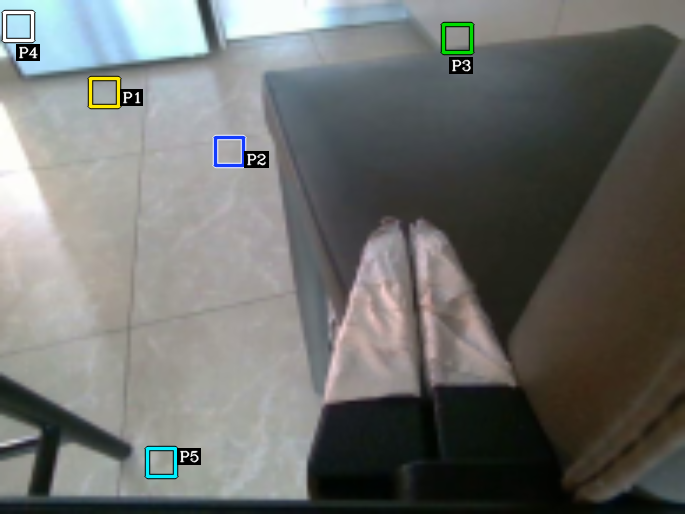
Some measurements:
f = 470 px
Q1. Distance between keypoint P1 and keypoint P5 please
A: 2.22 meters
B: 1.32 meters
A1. B

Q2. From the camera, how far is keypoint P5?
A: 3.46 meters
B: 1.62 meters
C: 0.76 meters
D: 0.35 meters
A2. C

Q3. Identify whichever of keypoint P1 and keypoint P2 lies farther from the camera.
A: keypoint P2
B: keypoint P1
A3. B

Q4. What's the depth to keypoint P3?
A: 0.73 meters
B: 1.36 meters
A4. B

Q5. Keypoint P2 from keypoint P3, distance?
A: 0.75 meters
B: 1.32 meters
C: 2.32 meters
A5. A

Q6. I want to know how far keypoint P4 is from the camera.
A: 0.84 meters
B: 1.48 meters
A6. B

